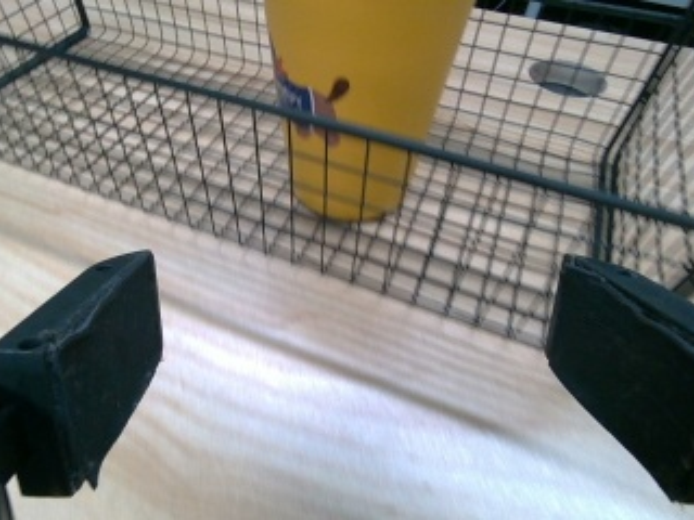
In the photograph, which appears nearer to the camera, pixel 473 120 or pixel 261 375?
pixel 261 375

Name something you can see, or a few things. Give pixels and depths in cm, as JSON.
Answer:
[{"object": "yellow cup", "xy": [358, 98], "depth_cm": 16.5}]

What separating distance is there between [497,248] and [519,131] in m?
0.097

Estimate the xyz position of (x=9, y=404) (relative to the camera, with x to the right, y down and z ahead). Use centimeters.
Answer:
(-4.0, 1.7, 5.2)

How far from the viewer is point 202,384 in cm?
16.8

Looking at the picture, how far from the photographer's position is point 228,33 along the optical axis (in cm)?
34.5

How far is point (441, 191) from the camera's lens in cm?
24.1

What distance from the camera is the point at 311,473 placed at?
0.151 meters

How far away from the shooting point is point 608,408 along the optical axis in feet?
0.260

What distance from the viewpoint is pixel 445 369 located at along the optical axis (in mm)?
178

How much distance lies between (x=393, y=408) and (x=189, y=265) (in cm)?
10.5

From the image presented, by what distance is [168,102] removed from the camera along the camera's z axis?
285 millimetres

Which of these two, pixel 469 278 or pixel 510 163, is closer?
pixel 469 278

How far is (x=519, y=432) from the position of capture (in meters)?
0.164

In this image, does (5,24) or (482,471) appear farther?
(5,24)

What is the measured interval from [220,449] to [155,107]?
214 millimetres

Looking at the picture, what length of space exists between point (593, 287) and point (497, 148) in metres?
0.202

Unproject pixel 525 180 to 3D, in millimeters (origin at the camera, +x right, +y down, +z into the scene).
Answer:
(49, -22, 134)
